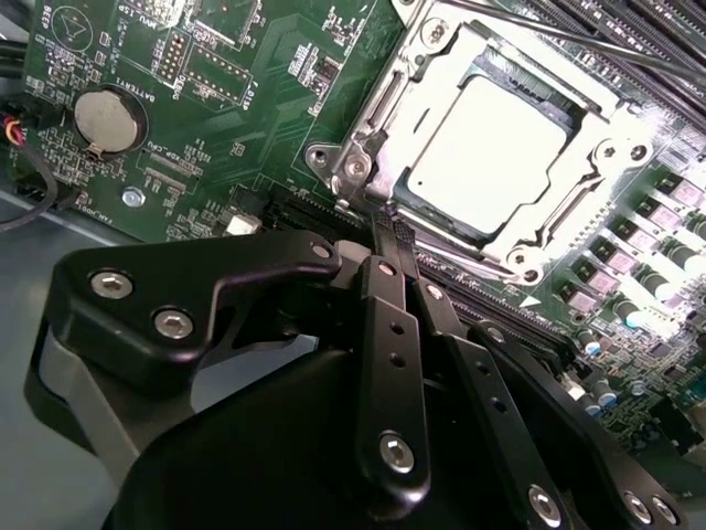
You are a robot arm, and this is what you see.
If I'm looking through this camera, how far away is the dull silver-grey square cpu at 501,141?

~14.0 cm

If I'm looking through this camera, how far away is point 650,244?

~15.8 cm

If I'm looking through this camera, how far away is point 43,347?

~7.3 cm

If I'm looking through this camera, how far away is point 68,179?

~15.6 cm

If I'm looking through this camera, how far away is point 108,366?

~6.9 cm

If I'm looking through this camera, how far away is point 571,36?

~12.9 cm

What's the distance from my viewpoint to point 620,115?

~14.0 cm

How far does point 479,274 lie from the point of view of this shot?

~17.1 cm

